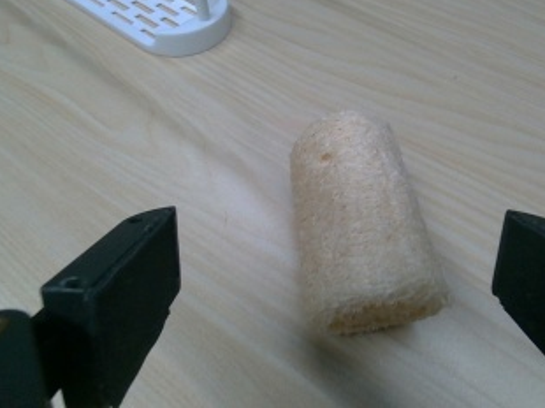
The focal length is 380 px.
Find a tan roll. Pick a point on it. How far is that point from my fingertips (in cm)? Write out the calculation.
Where the fingertips would meet: at (328, 226), depth ≈ 11.2 cm
Tan roll: at (361, 227), depth ≈ 12.6 cm
Ahead = object depth - fingertip depth = 12.6 - 11.2 = 1.4 cm
Right of the fingertips ≈ 1.2 cm
Down from the fingertips ≈ 0.2 cm
Distance = sqrt(ahead^2 + right^2 + down^2) = sqrt(1.4^2 + 1.2^2 + 0.2^2) = 1.9 cm
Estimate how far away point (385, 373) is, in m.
0.146
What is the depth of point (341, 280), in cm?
11.9
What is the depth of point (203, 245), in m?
0.173
